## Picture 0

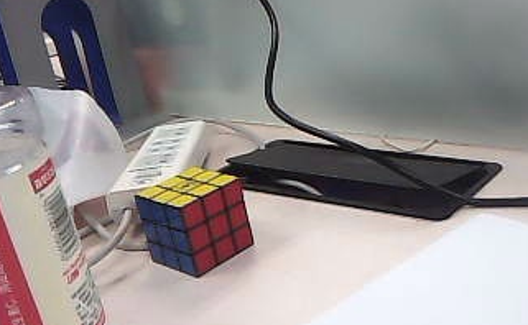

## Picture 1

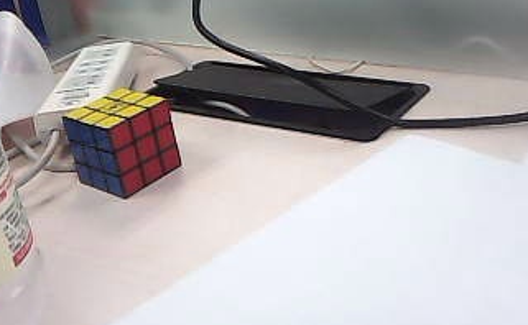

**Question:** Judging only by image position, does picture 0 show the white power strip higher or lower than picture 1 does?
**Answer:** Lower

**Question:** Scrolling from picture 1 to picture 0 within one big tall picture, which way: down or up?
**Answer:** Up

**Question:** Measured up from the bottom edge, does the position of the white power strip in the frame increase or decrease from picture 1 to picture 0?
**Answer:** Decrease

